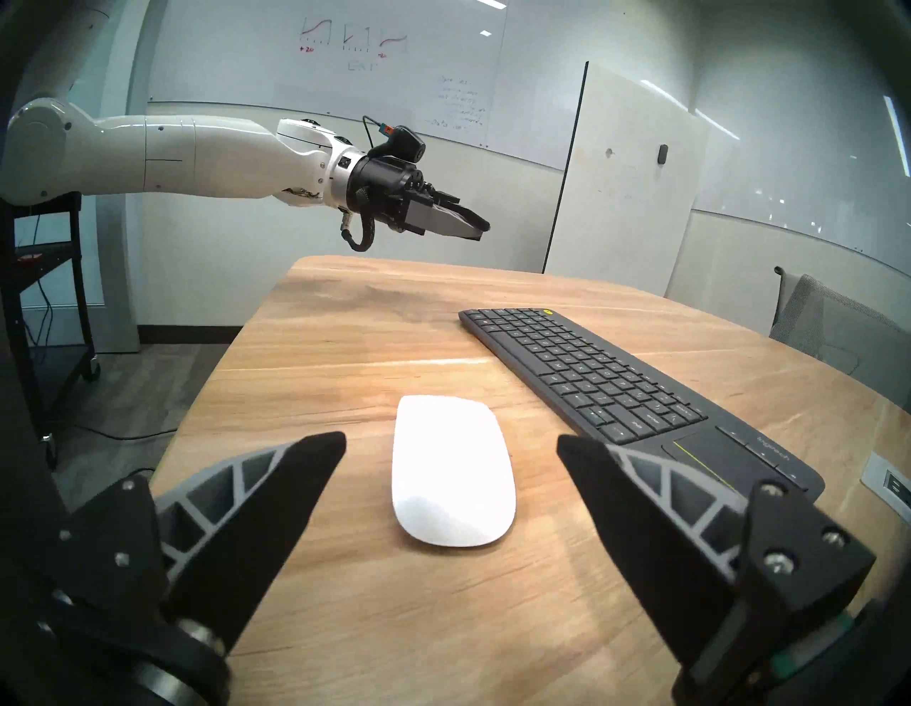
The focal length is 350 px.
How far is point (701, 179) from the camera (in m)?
2.462
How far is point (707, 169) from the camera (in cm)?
239.7
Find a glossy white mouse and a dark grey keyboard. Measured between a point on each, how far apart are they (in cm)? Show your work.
Glossy white mouse: pixel (450, 470), depth ≈ 16.6 cm
Dark grey keyboard: pixel (616, 379), depth ≈ 28.2 cm
Difference in the image plane ≈ 14.3 cm
Depth difference = 28.2 - 16.6 = 11.6 cm
Total distance = sqrt(difference in the image plane^2 + depth difference^2) = sqrt(14.3^2 + 11.6^2) = 18.4 cm
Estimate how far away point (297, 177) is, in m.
0.388
